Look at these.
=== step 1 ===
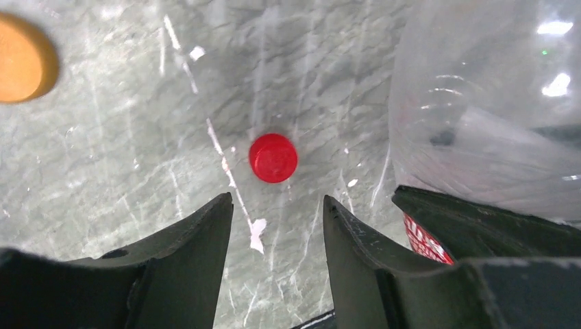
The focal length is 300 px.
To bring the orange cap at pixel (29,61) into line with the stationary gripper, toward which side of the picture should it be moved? right
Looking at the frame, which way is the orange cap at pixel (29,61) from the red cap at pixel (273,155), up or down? up
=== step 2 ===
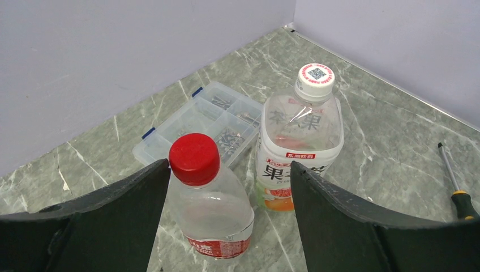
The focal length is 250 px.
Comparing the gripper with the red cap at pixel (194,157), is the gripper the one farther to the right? Yes
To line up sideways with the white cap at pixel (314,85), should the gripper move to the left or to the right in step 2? right
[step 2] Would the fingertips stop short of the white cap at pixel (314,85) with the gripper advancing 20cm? No
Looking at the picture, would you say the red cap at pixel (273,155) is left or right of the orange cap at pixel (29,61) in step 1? right
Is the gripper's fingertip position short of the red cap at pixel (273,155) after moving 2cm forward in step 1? Yes
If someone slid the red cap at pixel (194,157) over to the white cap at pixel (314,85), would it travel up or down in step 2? up
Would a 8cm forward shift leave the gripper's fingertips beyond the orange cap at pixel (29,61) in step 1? Yes
